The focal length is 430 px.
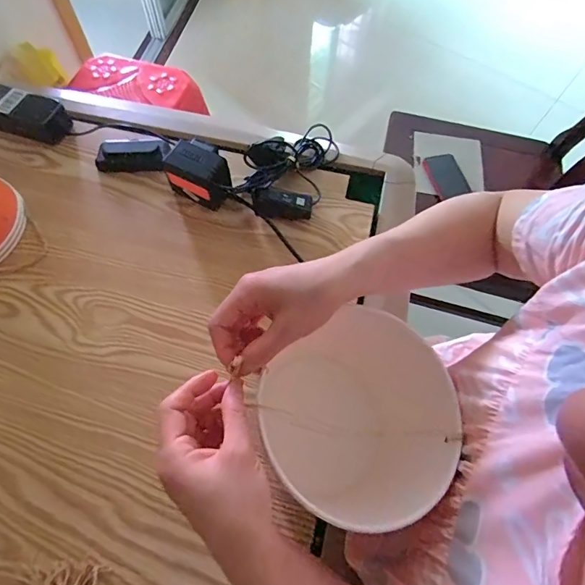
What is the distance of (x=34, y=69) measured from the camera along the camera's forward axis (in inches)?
39.85

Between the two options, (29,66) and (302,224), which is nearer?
(302,224)

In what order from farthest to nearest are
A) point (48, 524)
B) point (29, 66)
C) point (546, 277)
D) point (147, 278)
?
point (29, 66), point (147, 278), point (48, 524), point (546, 277)

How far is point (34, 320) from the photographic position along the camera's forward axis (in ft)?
1.684

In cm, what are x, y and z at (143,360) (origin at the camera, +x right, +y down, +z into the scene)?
(-17.2, 7.4, 50.0)

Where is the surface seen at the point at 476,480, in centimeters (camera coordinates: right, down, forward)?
(12.7, 12.7, 33.5)

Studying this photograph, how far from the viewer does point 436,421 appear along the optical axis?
1.236 ft

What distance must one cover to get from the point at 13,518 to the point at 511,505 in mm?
435

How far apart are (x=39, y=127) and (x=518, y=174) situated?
1.045 meters

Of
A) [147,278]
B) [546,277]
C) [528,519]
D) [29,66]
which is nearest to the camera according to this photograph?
[528,519]

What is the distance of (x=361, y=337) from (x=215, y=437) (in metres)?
0.147

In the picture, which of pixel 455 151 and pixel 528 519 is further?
pixel 455 151

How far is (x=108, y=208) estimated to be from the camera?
58.1 cm

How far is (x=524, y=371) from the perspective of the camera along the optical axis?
325 mm

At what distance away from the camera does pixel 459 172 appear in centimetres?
102.9

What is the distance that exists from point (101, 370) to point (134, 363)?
3.7 centimetres

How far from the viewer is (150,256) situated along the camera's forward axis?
550 mm

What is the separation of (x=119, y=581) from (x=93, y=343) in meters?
0.229

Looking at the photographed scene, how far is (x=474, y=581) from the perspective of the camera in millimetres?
307

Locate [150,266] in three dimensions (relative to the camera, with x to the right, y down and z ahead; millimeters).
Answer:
(-185, -36, 545)

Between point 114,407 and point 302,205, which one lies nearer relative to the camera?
point 114,407

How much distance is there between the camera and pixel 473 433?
35.3 cm

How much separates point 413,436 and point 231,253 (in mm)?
306
